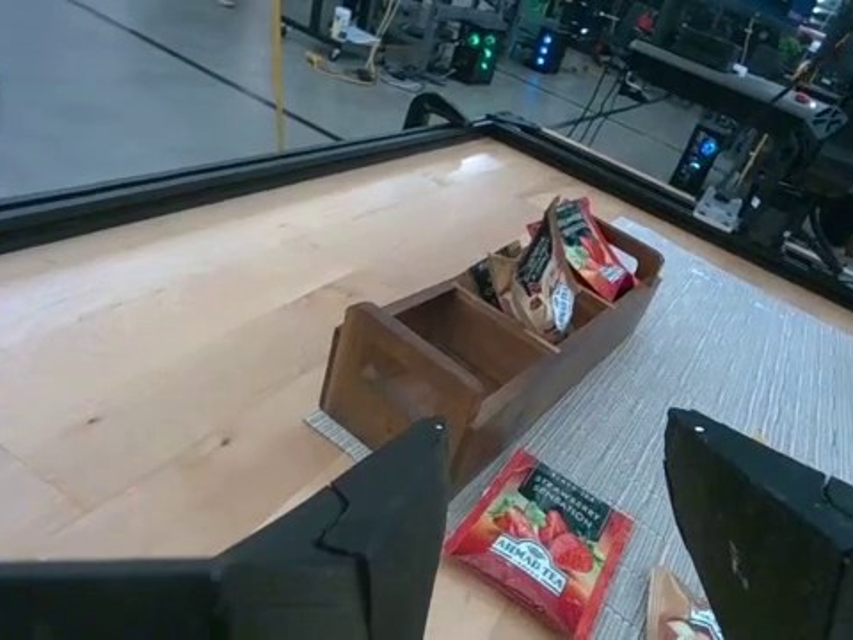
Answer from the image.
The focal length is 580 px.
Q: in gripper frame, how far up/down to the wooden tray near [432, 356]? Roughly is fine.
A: 4 cm down.
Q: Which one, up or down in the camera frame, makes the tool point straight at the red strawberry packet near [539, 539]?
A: Down.
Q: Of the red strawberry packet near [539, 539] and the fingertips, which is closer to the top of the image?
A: The fingertips.
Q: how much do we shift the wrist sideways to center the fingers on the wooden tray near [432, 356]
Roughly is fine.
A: 4 cm to the left.
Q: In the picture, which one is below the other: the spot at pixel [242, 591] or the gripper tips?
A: The spot at pixel [242, 591].
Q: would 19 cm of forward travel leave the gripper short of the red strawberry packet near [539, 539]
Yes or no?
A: No.
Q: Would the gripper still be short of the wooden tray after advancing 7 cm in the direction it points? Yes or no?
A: Yes.
